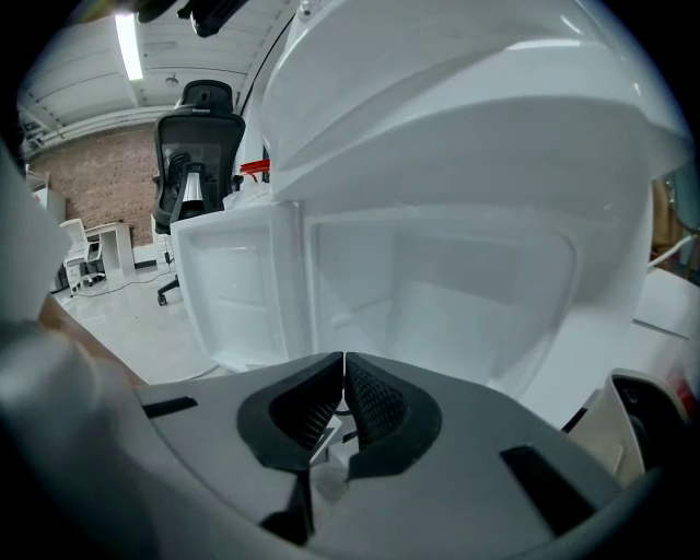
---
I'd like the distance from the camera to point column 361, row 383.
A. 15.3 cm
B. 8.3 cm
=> B
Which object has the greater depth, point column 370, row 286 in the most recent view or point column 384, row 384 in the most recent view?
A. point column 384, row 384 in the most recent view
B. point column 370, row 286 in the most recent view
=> B
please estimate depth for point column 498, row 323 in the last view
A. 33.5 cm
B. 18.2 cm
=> B
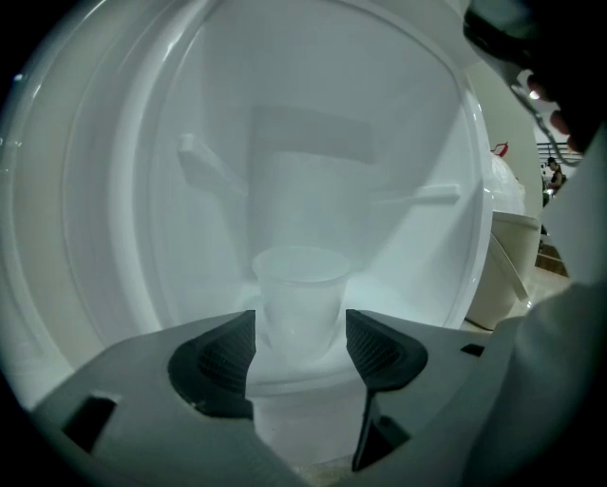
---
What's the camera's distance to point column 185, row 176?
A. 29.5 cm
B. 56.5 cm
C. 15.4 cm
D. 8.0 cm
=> C
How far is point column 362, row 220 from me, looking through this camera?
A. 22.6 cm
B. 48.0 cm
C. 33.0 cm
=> A
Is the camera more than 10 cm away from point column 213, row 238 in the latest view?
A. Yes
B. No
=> A
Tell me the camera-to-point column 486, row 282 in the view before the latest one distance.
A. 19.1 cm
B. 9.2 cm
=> A
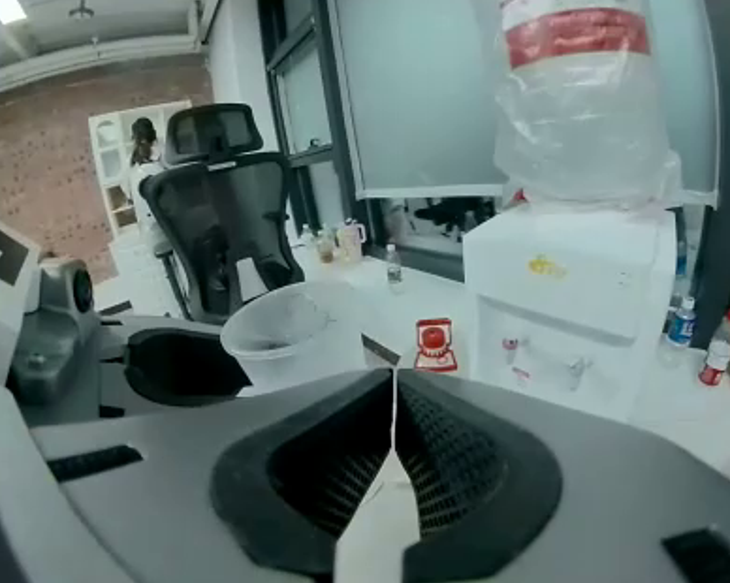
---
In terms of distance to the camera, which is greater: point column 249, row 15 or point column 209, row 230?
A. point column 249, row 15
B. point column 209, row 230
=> A
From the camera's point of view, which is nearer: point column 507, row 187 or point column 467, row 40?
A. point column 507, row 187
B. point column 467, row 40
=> A
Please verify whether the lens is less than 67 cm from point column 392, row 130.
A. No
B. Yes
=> A
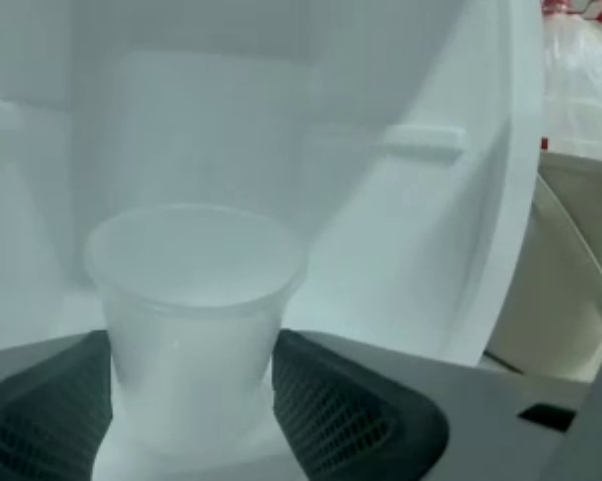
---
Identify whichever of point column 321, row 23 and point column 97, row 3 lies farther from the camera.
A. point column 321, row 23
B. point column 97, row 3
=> A
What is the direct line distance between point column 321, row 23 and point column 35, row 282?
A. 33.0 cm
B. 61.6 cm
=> A
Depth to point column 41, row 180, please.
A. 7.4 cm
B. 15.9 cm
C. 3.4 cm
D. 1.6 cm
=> B
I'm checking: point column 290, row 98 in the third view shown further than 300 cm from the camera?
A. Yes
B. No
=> B
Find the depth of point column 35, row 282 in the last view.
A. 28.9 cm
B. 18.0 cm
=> B
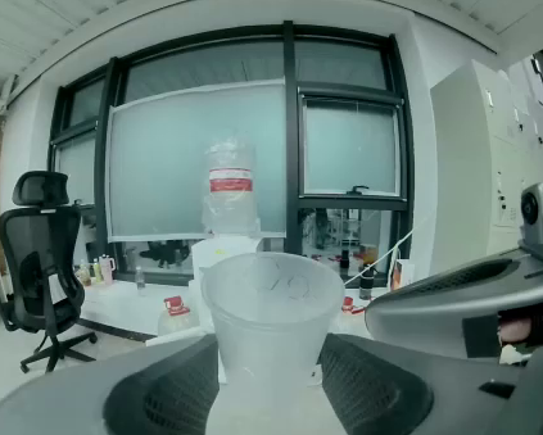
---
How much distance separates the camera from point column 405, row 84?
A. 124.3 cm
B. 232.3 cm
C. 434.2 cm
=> A
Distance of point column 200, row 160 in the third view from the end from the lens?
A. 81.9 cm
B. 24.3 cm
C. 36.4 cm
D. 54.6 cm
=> A
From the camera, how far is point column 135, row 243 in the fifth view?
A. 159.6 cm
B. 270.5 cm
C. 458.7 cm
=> A
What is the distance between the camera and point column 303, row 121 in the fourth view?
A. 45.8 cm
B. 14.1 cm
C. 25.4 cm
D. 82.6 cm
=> C
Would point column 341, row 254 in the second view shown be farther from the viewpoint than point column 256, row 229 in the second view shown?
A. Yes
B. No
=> A
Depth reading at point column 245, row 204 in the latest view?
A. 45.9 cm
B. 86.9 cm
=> B
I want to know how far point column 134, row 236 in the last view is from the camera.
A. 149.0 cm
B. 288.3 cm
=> A
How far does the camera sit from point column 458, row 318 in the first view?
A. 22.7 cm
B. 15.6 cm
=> A
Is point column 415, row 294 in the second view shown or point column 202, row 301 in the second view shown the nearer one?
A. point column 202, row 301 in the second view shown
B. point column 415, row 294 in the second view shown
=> A
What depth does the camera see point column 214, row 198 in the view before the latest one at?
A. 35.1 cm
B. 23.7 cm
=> B
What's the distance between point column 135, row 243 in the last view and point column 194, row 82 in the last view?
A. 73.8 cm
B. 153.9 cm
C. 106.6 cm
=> B
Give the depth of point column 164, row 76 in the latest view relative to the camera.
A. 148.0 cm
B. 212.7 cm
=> A
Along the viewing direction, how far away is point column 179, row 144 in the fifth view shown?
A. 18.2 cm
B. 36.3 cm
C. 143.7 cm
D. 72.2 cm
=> C
